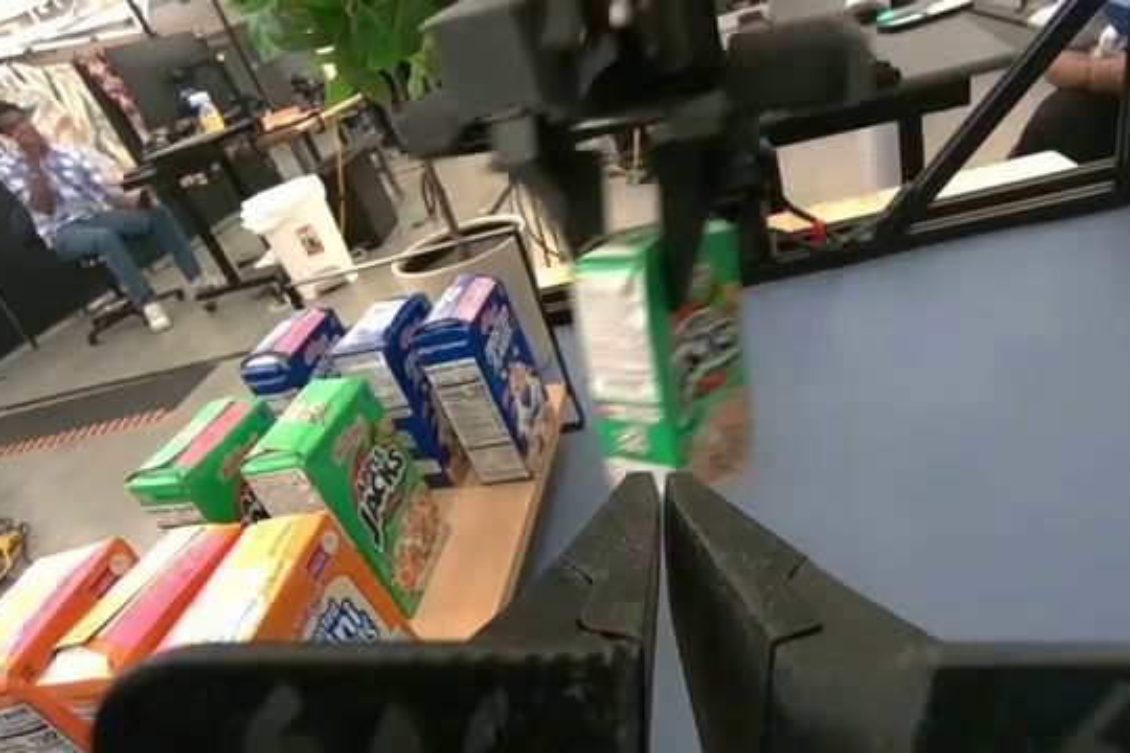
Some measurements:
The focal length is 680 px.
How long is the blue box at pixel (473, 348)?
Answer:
13.3 centimeters
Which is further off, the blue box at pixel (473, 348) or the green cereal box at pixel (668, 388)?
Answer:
the blue box
